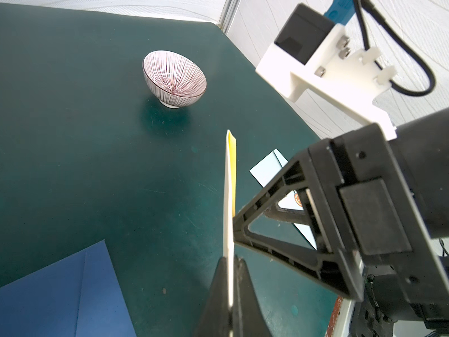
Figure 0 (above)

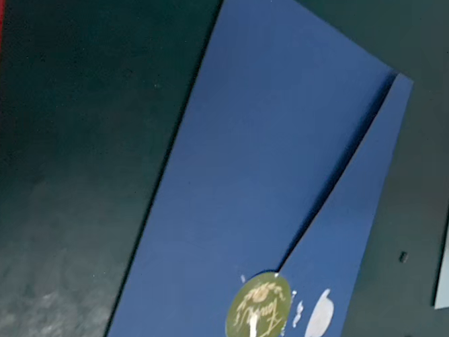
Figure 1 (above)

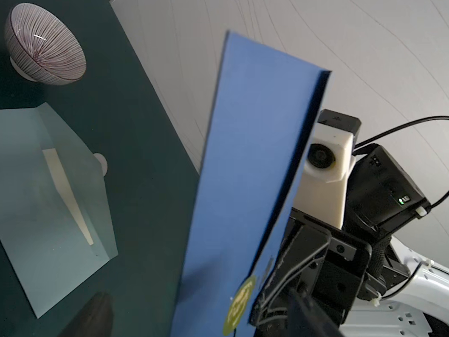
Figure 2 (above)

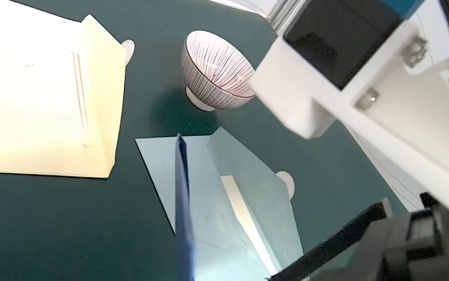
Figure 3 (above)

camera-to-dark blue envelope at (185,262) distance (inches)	3.7
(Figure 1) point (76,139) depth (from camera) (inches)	5.5
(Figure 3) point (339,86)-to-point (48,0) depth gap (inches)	11.6
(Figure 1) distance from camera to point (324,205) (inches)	7.5
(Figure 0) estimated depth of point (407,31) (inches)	15.1
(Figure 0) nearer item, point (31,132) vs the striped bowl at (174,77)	point (31,132)
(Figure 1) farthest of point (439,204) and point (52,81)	point (439,204)
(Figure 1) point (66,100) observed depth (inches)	5.3
